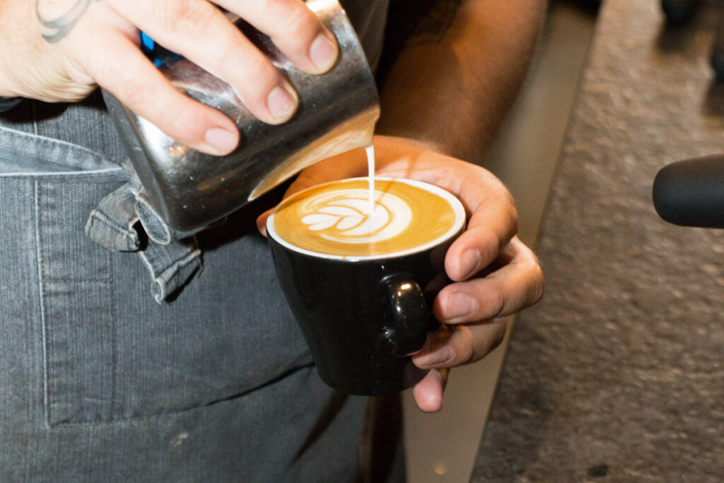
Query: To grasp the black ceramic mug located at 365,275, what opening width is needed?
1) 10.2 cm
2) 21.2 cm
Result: 1
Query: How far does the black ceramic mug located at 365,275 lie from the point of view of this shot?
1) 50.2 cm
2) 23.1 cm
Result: 1
